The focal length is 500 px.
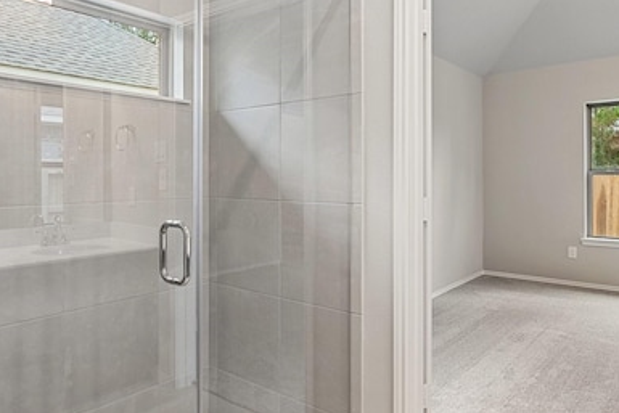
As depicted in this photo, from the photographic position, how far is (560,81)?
17.8ft

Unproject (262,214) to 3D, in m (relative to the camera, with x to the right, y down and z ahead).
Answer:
(-0.19, 0.03, 2.02)

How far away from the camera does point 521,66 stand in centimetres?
558

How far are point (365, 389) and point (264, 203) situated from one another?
86 cm

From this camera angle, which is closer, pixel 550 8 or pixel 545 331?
pixel 545 331

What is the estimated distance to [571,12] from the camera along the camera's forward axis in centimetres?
475

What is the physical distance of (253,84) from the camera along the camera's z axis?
6.34 feet

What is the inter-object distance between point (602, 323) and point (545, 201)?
1799 mm

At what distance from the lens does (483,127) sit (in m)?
5.92

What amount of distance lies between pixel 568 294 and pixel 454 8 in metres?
3.02

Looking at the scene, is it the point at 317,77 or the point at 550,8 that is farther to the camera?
the point at 550,8

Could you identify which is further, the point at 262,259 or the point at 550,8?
the point at 550,8

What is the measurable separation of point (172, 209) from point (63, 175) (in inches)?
14.1

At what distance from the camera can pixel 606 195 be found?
5383mm

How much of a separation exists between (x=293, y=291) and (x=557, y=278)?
4483 millimetres

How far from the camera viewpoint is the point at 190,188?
1.73 m

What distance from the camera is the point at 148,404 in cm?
184

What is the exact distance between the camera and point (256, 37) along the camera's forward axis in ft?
6.31

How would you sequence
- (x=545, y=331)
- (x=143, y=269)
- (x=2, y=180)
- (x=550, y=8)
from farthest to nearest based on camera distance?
(x=550, y=8) → (x=545, y=331) → (x=143, y=269) → (x=2, y=180)

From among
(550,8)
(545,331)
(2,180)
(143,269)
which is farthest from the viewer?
(550,8)

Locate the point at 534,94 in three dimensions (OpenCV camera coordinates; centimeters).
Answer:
(253, -127, 557)

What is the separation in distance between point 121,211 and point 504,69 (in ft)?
17.0

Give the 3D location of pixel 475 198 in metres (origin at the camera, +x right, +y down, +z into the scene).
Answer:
(1.92, -0.10, 5.81)
